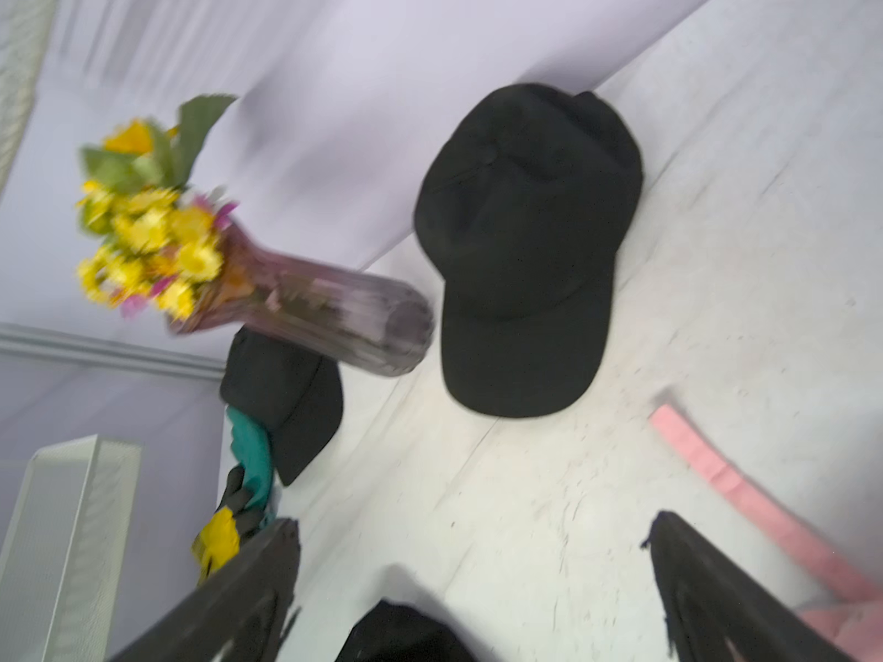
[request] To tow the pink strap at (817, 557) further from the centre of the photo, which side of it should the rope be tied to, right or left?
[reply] Right.
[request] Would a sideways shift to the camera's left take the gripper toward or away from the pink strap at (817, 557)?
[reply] Away from.
